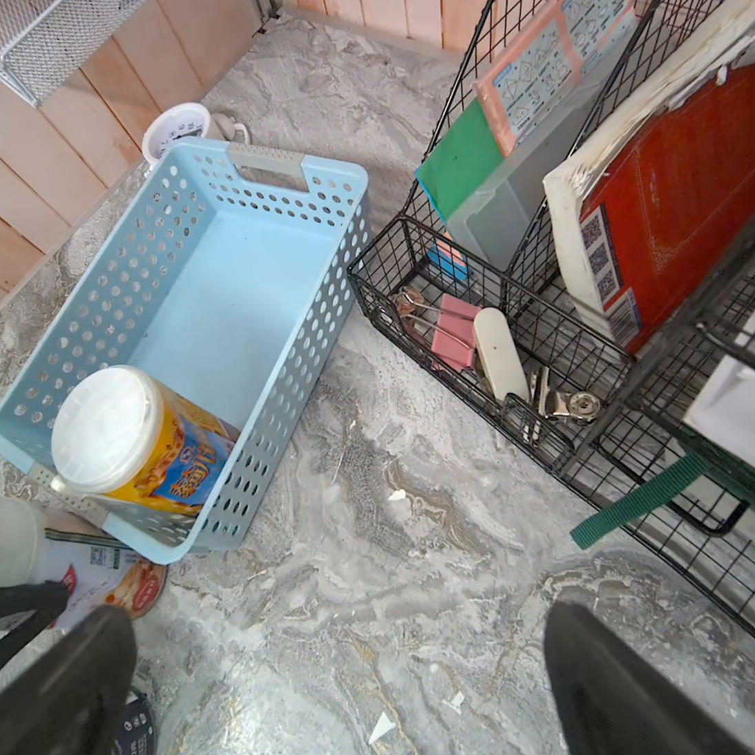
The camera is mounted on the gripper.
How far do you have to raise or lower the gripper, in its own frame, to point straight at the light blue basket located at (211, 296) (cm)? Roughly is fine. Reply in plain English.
It's 6 cm down.
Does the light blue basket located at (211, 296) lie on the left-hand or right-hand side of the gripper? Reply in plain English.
The answer is left.
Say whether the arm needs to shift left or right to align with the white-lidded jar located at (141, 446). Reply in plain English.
Confirmed: left.
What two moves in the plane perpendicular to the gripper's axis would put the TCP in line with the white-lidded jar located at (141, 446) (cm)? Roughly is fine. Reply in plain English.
You'd move 11 cm left and 6 cm down.
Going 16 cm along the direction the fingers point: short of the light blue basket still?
yes
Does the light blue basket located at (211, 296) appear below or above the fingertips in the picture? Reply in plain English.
In the picture, the light blue basket located at (211, 296) is above the fingertips.
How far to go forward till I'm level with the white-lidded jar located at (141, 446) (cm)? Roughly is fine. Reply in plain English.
About 14 cm along the axis.
